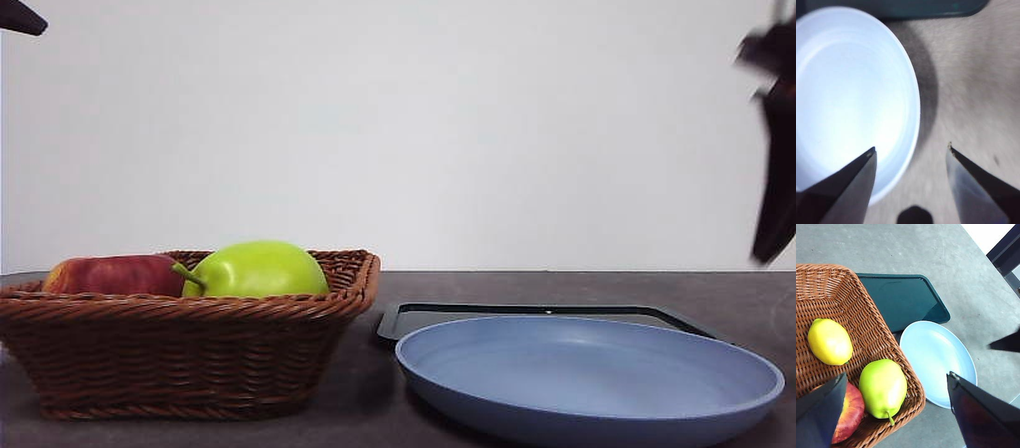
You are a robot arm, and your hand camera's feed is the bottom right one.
Estimate the distance from the camera to the red apple at [850, 412]. [centimeters]
Answer:
About 25.5 cm from the camera.
Quick check: how far is the lemon at [830, 341] from the surface at [956, 309] (centimeters)?
Answer:
Roughly 43.5 cm.
Between the plate at [936, 359] and the surface at [923, 258], which is nearer the lens?
Answer:
The plate at [936, 359] is closest.
I want to know how far the green pear at [882, 386] is from the surface at [877, 253]. [centimeters]
Answer:
Estimated: 41.5 cm.
